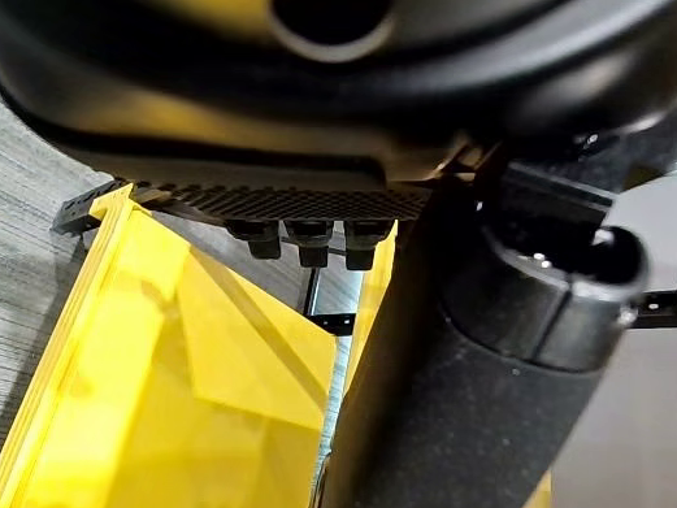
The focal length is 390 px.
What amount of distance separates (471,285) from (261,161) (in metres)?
0.038

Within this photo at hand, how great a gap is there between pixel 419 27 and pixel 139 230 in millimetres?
480

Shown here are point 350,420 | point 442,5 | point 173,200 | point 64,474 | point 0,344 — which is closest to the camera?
point 442,5

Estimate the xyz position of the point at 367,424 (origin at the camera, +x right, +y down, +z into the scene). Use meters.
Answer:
(0.006, 0.036, 0.081)

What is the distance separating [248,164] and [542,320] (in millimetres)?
52

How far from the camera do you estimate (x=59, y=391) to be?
37.9cm

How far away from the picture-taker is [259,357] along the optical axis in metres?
0.539

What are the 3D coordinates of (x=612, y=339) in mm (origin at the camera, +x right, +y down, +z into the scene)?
(46, 14, 63)

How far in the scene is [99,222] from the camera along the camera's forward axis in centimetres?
50.1

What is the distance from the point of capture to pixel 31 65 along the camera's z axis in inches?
2.10

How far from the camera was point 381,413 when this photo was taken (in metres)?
0.076

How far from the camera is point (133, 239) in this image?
1.501ft

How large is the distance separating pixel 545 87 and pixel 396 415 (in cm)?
6.0

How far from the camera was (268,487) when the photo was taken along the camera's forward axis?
0.517 meters

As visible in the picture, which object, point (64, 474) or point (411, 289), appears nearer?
point (411, 289)

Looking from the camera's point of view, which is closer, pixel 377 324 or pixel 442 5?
pixel 442 5

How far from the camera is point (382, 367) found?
76 millimetres

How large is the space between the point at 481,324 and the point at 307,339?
0.566 meters

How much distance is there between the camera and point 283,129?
2.29 inches

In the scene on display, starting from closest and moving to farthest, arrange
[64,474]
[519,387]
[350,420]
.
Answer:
[519,387] < [350,420] < [64,474]

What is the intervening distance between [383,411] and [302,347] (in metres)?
0.542

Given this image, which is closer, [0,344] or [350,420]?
[350,420]

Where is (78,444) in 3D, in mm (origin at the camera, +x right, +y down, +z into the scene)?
(-256, 189, 379)
